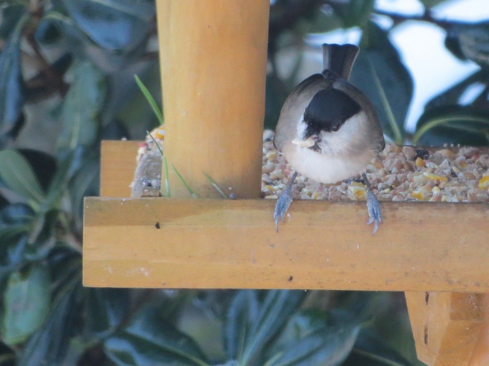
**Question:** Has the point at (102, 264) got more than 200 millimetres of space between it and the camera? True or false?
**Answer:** True.

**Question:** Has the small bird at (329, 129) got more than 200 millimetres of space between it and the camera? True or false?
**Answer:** True.

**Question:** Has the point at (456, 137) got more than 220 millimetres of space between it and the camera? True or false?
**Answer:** True.

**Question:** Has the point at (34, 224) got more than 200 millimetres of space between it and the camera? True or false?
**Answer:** True.

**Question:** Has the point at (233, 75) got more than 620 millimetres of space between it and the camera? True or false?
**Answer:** False.

